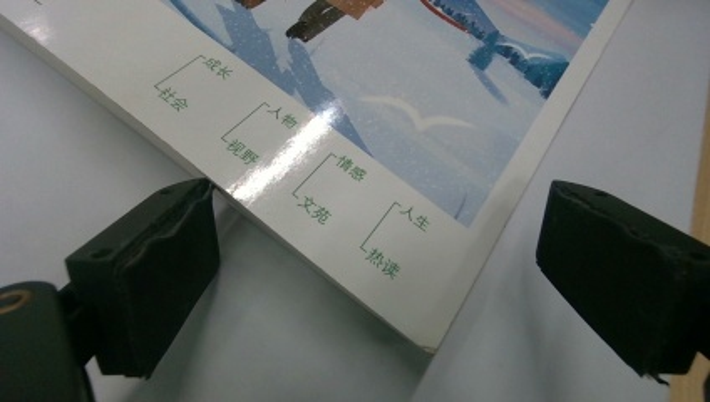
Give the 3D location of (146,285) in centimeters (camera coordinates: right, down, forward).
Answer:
(-3.8, 1.5, 6.6)

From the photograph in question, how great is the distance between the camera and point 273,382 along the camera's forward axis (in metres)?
0.091

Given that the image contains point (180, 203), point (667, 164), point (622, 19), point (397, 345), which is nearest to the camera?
point (180, 203)

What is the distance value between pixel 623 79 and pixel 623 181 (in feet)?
0.181

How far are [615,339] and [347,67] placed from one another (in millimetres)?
98

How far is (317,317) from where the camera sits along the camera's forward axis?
0.098 metres

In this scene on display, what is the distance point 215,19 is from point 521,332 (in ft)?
0.438

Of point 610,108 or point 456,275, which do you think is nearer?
point 456,275

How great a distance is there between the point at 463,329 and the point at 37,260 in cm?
11.1

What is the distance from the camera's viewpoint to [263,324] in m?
0.096

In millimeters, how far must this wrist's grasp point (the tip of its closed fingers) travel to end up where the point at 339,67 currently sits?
46

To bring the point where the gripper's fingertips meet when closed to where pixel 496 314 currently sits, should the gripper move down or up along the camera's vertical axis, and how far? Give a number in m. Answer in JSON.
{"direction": "down", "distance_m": 0.031}

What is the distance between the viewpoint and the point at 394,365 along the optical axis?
96mm

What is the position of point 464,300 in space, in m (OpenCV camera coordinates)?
(0.031, 0.028, 0.101)

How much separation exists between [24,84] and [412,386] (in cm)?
14.5

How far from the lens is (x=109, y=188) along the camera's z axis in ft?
0.332

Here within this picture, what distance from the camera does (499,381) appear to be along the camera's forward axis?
0.316ft

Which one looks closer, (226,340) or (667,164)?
(226,340)

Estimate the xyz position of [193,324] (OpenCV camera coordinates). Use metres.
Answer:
(-0.041, 0.031, 0.091)

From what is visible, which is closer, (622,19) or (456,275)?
(456,275)

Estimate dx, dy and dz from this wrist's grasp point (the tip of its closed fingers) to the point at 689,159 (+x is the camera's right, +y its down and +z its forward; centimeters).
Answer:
(12.0, -1.8, 2.8)

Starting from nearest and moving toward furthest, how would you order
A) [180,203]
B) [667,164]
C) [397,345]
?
[180,203]
[397,345]
[667,164]

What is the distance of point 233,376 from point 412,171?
2.77 inches

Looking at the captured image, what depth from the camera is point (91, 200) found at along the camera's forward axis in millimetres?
99

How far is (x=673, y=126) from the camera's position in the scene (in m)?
0.145

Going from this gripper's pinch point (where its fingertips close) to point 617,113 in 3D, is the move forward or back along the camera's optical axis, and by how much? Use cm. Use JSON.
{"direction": "forward", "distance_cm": 3.2}

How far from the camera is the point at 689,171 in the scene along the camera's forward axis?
5.31 inches
